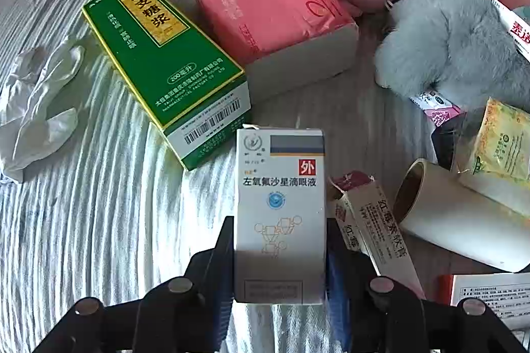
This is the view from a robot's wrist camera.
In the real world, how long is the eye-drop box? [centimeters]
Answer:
6.0
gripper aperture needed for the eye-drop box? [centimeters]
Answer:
3.0
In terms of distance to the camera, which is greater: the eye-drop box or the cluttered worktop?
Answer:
cluttered worktop
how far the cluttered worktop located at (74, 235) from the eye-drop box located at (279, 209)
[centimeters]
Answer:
17.4
